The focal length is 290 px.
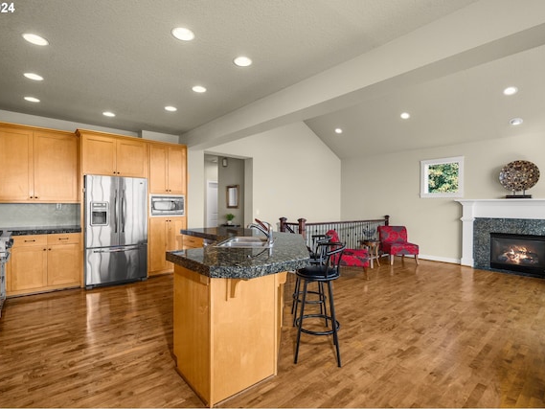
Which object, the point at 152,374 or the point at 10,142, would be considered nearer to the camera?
the point at 152,374

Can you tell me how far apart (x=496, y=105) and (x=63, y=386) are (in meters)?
6.81

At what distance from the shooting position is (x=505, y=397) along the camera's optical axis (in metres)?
1.94

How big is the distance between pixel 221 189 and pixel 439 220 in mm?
5562

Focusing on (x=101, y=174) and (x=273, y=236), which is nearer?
(x=273, y=236)

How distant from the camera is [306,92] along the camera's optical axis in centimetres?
320

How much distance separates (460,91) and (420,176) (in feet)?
7.84

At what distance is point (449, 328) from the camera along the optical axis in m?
3.05

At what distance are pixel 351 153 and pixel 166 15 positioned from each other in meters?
6.73

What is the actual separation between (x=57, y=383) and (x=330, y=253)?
7.14 ft

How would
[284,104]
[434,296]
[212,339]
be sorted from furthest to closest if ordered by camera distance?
[434,296], [284,104], [212,339]

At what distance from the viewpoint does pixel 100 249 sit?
4565mm

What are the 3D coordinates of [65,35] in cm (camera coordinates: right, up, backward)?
(-172, 140, -249)

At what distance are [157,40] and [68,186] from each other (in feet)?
10.5

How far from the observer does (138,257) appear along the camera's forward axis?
16.1 ft

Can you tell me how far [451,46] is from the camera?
2088 millimetres

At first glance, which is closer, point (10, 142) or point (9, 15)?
point (9, 15)

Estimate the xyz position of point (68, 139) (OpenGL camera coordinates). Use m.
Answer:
(-3.15, 1.01, -4.62)

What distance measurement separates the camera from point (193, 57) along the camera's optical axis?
2.85 m

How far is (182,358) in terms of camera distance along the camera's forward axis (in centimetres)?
216

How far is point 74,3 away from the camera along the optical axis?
6.86ft

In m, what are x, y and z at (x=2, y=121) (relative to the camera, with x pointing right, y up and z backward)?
(-3.96, 1.22, -4.39)

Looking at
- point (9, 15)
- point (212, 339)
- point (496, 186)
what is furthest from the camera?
point (496, 186)
